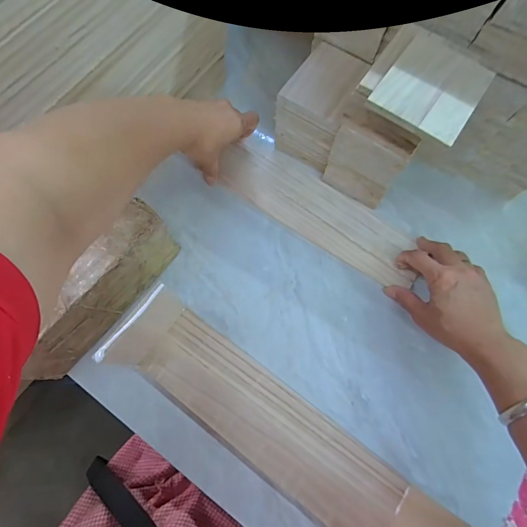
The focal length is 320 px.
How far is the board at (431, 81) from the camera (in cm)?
31.5
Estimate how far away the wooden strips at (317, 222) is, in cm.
46.0
